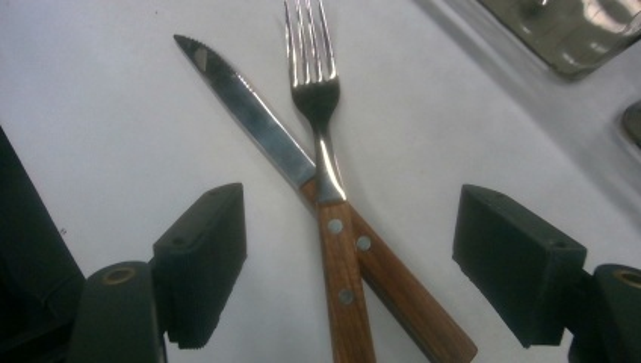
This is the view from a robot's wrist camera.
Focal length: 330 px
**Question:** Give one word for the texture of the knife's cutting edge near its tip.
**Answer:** Serrated

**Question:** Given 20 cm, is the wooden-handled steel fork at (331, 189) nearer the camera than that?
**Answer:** Yes.

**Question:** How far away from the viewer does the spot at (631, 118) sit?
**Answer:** About 14.7 cm.

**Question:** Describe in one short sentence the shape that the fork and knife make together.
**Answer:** They cross each other in a narrow X shape.

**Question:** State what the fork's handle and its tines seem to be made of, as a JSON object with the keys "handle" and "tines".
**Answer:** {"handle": "wood", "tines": "metal"}

